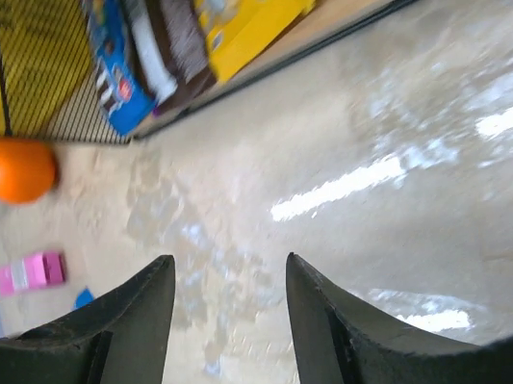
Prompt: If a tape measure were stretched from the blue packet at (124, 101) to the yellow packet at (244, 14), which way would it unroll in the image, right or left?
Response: Right.

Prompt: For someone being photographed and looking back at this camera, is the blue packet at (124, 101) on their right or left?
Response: Right.

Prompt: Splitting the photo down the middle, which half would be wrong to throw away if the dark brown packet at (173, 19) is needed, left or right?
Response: Left.

